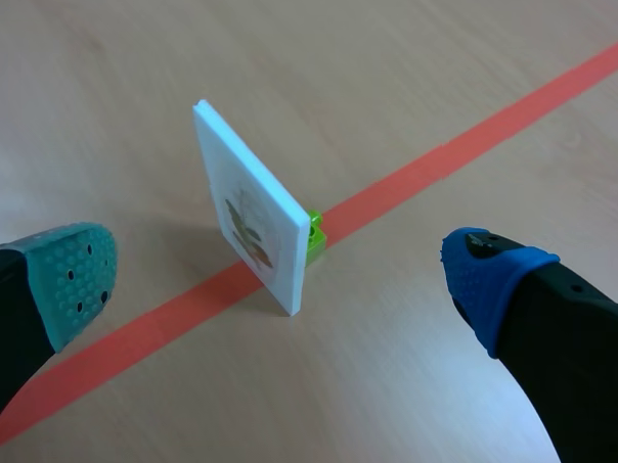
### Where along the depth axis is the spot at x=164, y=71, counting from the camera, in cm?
28.7 cm

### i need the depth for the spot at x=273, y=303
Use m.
0.218 m

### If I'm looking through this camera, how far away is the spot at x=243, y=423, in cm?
19.2 cm

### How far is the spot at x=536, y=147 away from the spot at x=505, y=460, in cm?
19.6 cm

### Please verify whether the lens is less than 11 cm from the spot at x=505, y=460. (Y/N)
N

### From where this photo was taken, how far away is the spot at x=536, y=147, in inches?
10.6 in

